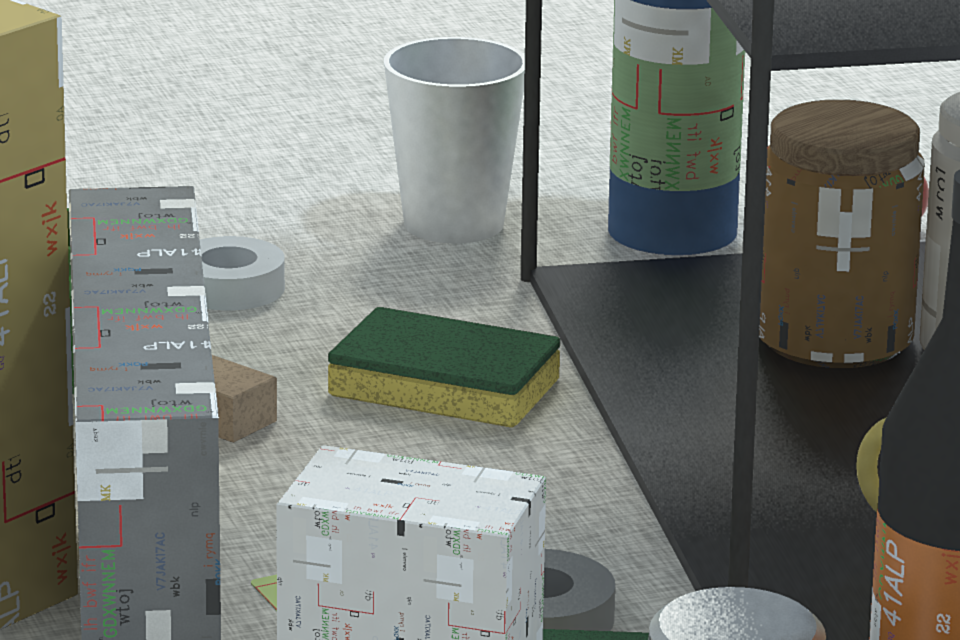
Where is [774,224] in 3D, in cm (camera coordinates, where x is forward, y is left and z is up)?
(219.0, -15.7, 5.1)

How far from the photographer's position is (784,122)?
219.1 centimetres

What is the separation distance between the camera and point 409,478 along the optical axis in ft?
5.643

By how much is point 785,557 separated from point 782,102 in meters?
0.653

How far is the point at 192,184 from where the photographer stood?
2458mm

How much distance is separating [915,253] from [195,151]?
515 mm

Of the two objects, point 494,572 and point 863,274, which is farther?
point 863,274

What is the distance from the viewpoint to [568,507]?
2.063 meters

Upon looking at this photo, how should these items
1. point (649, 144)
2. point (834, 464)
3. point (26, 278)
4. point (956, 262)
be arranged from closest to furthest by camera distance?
point (956, 262)
point (26, 278)
point (834, 464)
point (649, 144)

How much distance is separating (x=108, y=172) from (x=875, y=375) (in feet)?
1.737

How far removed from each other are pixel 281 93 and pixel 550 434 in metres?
0.529

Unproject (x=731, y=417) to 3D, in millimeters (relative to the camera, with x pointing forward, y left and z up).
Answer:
(2147, -132, -51)

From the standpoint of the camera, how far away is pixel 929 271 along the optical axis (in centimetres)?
219.7

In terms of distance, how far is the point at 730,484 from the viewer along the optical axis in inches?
81.63

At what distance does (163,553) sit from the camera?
174.7cm

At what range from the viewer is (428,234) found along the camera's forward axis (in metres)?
2.380

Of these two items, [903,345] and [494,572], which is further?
[903,345]
